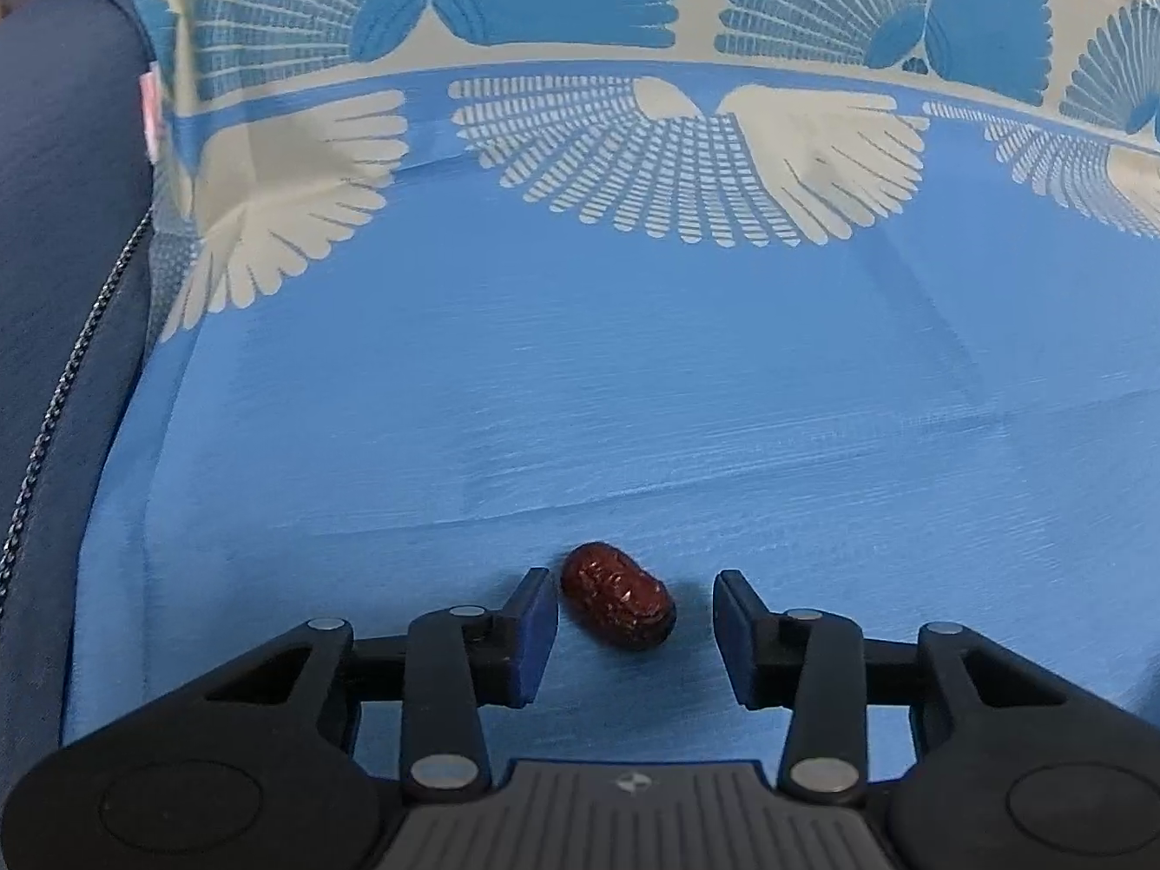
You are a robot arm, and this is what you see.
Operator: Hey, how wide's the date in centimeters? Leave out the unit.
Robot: 2.3
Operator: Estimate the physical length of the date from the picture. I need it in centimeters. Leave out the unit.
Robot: 3.5
